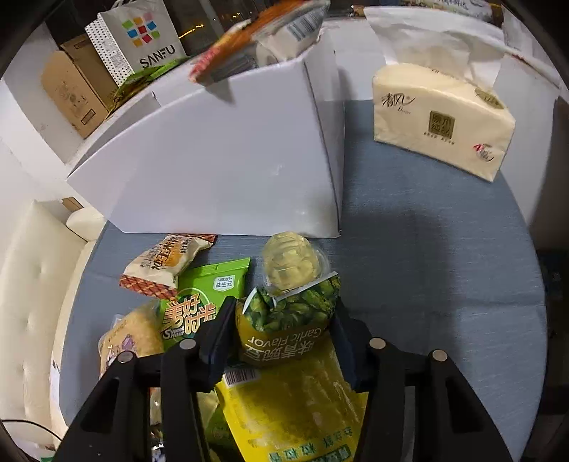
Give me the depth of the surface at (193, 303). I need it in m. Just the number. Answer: 0.140
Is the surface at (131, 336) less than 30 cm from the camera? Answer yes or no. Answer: yes
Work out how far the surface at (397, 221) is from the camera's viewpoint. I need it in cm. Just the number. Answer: 14.2
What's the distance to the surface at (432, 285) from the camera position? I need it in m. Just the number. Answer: 0.113
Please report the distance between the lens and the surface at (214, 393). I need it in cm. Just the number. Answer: 9.5
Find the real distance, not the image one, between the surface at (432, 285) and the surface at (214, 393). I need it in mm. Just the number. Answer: 144
